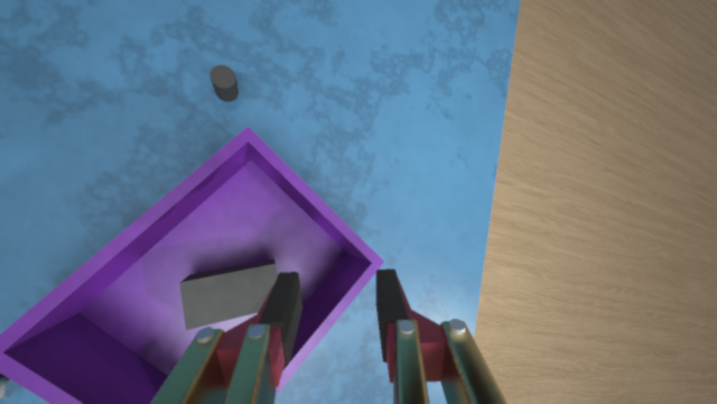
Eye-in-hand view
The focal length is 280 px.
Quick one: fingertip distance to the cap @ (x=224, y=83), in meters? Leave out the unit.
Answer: 0.158
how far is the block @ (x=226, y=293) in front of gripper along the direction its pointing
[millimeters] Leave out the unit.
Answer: 50
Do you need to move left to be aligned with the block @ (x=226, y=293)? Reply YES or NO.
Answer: YES
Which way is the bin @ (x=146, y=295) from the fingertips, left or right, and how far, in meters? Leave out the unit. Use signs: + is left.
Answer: 0.130
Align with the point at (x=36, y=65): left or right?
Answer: left
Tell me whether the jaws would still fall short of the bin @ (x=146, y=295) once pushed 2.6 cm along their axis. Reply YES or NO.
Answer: YES
